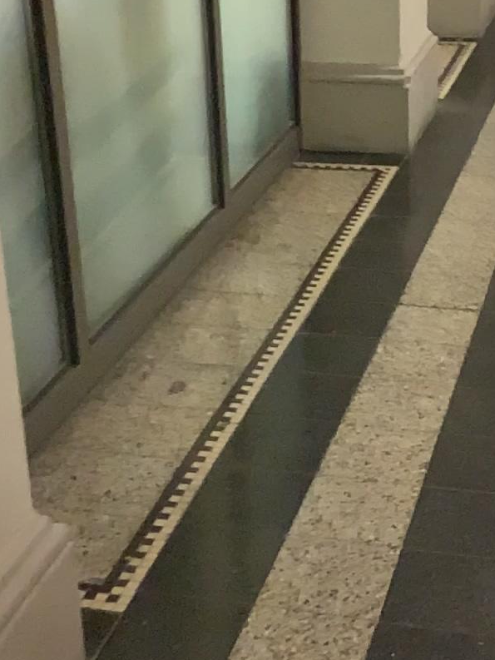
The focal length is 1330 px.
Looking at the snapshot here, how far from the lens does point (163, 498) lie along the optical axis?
2.48 meters

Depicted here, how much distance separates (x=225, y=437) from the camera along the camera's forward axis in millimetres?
2693

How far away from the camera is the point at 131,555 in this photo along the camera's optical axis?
91.3 inches

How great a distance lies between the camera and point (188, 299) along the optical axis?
3320mm

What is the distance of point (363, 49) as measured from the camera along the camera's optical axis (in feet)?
14.0

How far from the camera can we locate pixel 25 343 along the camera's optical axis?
2.69 meters

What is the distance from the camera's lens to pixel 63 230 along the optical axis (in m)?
2.70

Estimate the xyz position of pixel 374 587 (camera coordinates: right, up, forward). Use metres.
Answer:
(0.21, -0.42, 2.22)

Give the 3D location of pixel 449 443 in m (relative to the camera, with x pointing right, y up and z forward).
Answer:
(0.40, -0.22, 2.64)

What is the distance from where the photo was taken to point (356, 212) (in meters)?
3.89

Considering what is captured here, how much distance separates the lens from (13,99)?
2435 millimetres
